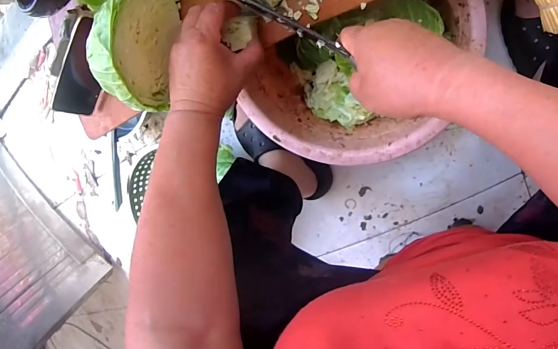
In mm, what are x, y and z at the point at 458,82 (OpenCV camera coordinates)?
(115, -58, 204)

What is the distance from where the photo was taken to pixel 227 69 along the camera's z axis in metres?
0.334

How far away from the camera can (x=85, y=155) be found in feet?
3.029

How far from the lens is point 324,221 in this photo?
770mm

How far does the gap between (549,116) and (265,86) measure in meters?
0.462

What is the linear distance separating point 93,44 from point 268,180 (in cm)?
31.1

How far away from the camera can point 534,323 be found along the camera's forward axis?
142mm

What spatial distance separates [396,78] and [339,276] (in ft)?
0.851

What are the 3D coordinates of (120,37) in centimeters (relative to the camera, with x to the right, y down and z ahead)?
(-16.6, -12.2, 31.6)

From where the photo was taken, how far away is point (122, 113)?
1.640 feet

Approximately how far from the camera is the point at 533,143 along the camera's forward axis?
17.9 cm

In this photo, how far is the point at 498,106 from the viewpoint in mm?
189

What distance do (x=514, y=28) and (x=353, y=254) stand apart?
57.9 cm

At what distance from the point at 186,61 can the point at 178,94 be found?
33mm

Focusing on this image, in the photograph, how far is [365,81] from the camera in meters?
0.257

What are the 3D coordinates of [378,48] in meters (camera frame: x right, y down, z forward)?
(0.070, -0.091, 0.240)

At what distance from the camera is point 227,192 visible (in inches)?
18.55
